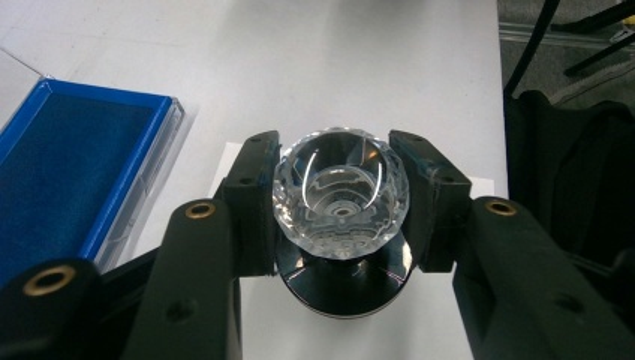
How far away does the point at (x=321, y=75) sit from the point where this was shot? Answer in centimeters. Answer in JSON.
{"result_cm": 20.7}

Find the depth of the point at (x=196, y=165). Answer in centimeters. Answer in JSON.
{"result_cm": 18.2}

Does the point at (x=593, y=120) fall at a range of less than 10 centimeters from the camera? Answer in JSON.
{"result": false}

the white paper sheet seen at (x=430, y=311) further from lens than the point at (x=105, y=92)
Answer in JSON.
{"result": false}

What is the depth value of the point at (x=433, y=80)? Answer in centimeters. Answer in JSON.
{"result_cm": 20.2}

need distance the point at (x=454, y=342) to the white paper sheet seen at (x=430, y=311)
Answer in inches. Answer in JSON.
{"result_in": 0.6}

